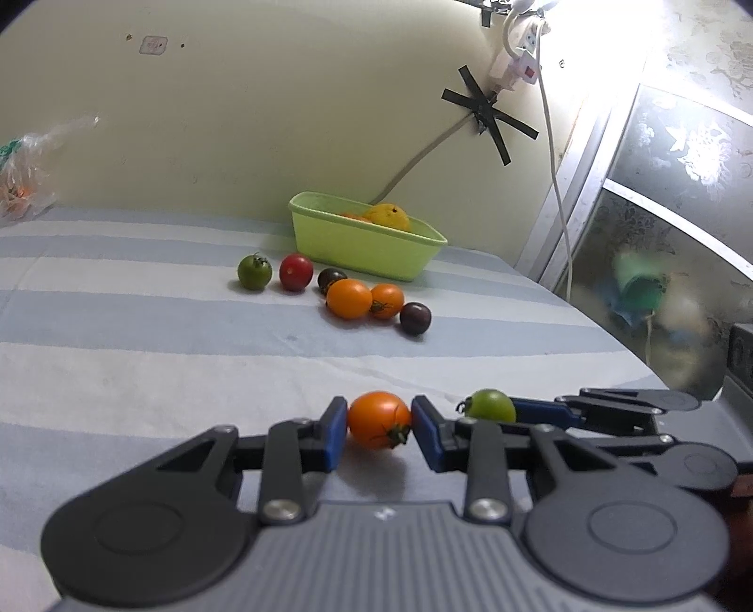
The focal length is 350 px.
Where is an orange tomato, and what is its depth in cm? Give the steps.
Position in the image: (377, 417)
Edge pixels: (379, 390), (379, 448)
Size in the image = 448 - 390 = 58 px
True size: about 2.6 cm
Depth = focal length * true size / size in the image = 350 * 2.6 / 58 = 15.7 cm
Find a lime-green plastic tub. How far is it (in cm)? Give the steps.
Position in the image: (330, 238)
Edge pixels: (293, 220), (434, 256)
Size in the image = sqrt((434 - 293)^2 + (256 - 220)^2) = 146 px
True size: about 15.0 cm
Depth = focal length * true size / size in the image = 350 * 15.0 / 146 = 36.0 cm
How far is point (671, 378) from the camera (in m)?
0.501
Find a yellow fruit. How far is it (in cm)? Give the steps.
Position in the image: (388, 215)
Edge pixels: (368, 210), (409, 220)
Size in the image = sqrt((409 - 368)^2 + (220 - 210)^2) = 42 px
True size: about 5.5 cm
Depth = focal length * true size / size in the image = 350 * 5.5 / 42 = 45.8 cm
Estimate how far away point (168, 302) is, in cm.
21.1
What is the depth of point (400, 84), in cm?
41.9
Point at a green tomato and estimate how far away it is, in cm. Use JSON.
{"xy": [490, 404], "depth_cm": 18.4}
